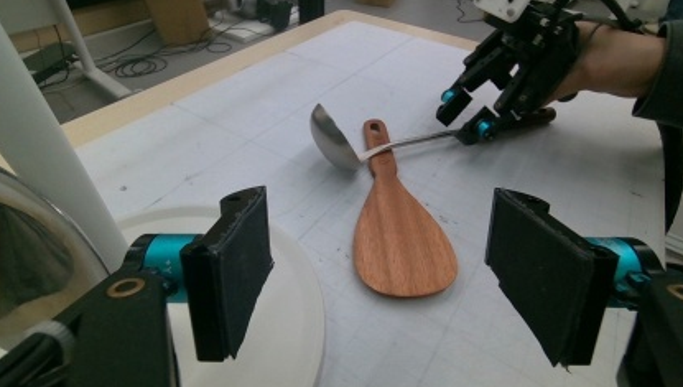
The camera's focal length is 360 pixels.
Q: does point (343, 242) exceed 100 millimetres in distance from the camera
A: yep
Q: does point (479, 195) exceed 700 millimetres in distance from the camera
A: nope
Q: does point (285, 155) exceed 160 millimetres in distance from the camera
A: yep
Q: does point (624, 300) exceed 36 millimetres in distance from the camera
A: yep
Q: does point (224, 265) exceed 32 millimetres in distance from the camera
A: yep
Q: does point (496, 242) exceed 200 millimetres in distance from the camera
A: nope
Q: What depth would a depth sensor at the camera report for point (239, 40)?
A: It's 2176 millimetres away.
